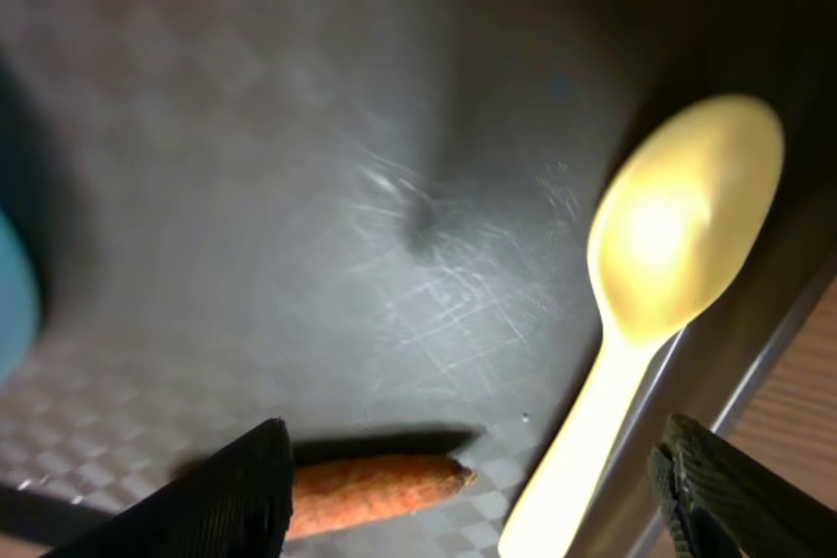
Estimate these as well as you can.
**Question:** how far ahead along the gripper direction is the yellow spoon
(in mm)
**Answer:** 30

**Question:** how far ahead along the gripper direction is the light blue cup
(in mm)
**Answer:** 49

**Question:** In which direction and by how much should the end effector translate sideways to align with the yellow spoon in mm?
**Answer:** right by 45

**Question:** How far up or down in the gripper frame must the TCP shift to be aligned with the yellow spoon in mm?
**Answer:** up by 40

**Question:** What's the image-vertical offset of the light blue cup from the gripper's line in the wrist camera in mm?
**Answer:** up by 5

